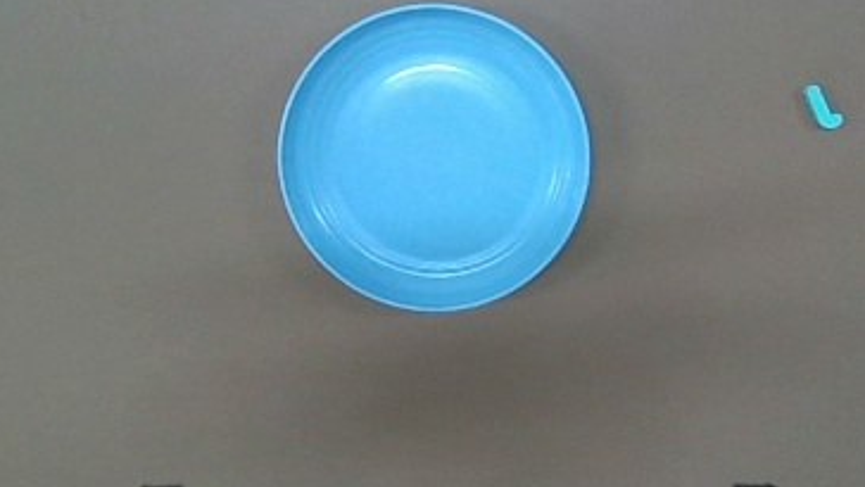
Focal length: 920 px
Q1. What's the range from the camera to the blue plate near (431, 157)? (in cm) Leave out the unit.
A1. 60.1

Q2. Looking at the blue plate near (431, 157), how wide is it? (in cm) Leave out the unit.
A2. 19.6

